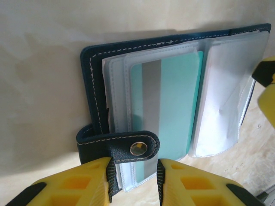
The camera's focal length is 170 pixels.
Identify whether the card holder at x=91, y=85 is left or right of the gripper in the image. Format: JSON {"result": "left"}
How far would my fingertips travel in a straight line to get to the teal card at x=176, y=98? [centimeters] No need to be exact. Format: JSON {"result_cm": 5}
